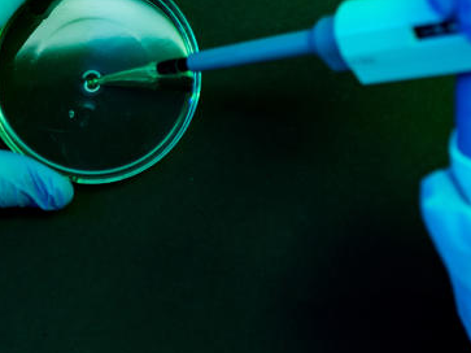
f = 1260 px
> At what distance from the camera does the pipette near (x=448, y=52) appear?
17.3 inches
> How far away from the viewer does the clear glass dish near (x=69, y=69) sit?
21.4 inches
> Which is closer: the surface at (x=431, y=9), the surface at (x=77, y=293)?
the surface at (x=431, y=9)
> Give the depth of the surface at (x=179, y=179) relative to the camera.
21.1 inches
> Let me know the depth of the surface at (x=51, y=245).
21.0 inches
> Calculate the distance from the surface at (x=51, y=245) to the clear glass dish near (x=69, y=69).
3.0 inches
